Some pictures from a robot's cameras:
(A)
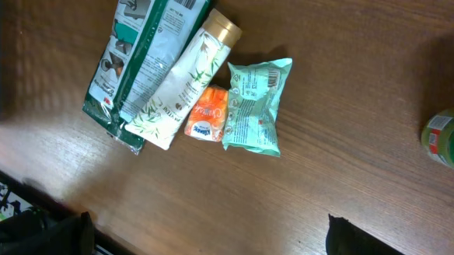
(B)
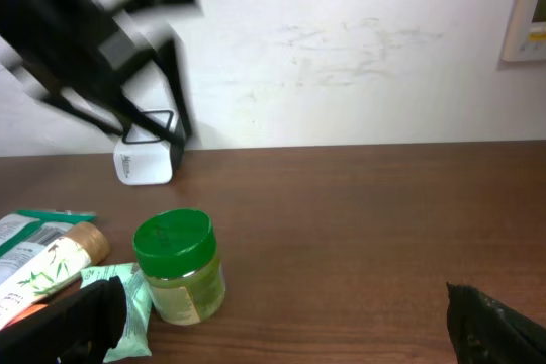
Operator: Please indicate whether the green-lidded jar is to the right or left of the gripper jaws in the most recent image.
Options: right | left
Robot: left
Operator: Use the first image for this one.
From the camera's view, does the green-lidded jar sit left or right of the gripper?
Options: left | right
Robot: right
